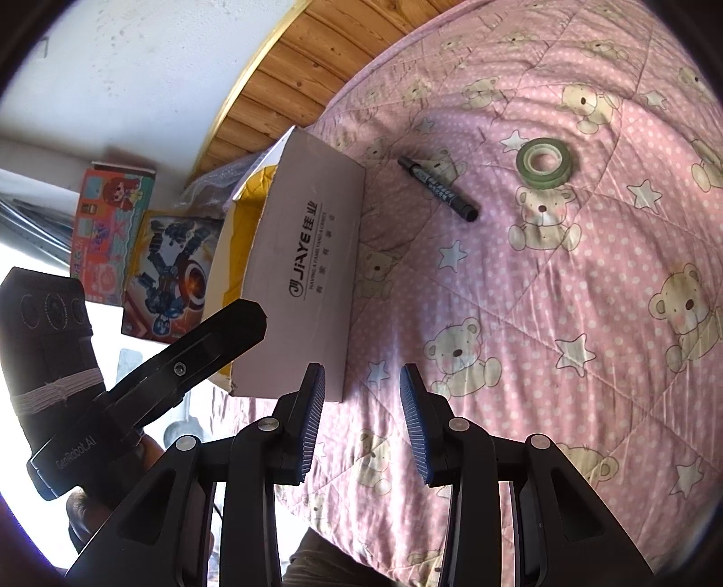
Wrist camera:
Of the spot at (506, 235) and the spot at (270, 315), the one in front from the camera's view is the spot at (506, 235).
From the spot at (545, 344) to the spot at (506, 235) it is 8.8 centimetres.
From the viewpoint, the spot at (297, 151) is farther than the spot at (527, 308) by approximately 11.2 centimetres.
